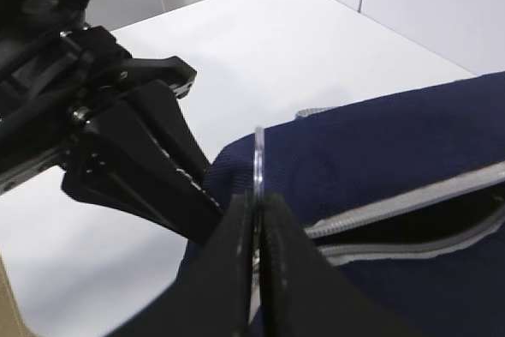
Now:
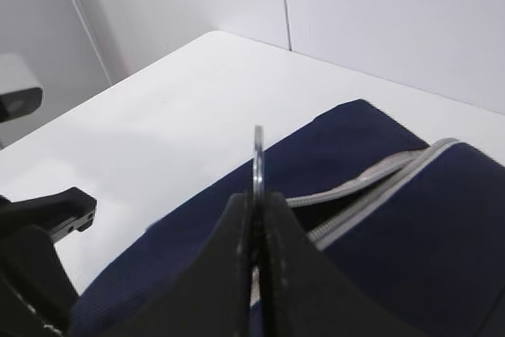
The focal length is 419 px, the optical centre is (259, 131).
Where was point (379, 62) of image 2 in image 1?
[451, 42]
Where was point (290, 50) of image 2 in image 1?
[358, 11]
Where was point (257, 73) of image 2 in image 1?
[320, 27]
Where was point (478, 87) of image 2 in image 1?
out of view
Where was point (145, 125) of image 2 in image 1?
[200, 54]
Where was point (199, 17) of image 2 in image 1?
out of view
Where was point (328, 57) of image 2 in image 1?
[397, 26]
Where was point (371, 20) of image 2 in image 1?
out of view
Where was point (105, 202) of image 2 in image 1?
hidden
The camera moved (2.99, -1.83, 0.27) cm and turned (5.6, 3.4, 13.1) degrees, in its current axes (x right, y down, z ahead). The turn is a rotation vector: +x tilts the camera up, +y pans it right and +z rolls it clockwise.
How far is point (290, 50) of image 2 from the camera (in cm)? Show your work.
Same point in image 1: (358, 11)
Lens distortion: small
With the camera's turn undone = (358, 11) rotated by (-5.6, -3.4, -13.1) degrees = (306, 39)
Parallax in x = 306 - 290 = 16 px
Pixels from centre = 306 - 259 = 47 px
Depth = (focal length · move right - pixels from centre · move ahead) / parallax = (419 · 2.99 - 47 · 0.27) / 16 = (1252.81 - 12.69) / 16 = 1240.12 / 16 = 77.5 cm
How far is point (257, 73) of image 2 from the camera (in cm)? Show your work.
Same point in image 1: (320, 27)
Lens distortion: small
With the camera's turn undone = (320, 27) rotated by (-5.6, -3.4, -13.1) degrees = (274, 62)
Parallax in x = 274 - 257 = 17 px
Pixels from centre = 274 - 259 = 15 px
Depth = (focal length · move right - pixels from centre · move ahead) / parallax = (419 · 2.99 - 15 · 0.27) / 17 = (1252.81 - 4.05) / 17 = 1248.76 / 17 = 73.5 cm
